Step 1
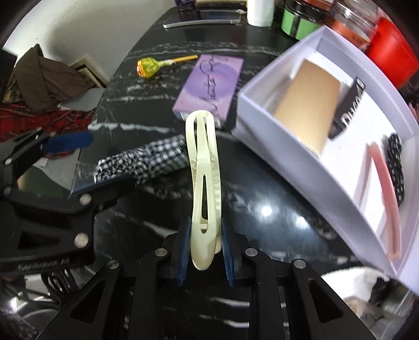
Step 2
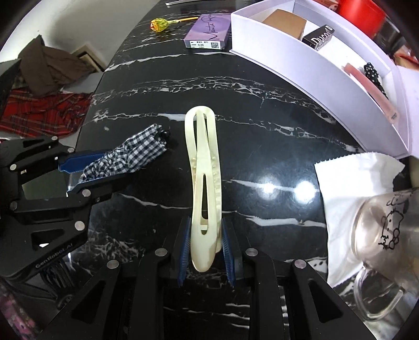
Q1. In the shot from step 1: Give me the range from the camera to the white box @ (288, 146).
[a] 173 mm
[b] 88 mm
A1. b

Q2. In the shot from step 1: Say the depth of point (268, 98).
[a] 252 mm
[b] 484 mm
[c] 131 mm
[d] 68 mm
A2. c

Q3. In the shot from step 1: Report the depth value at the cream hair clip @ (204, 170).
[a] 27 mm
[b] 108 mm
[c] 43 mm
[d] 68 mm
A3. b

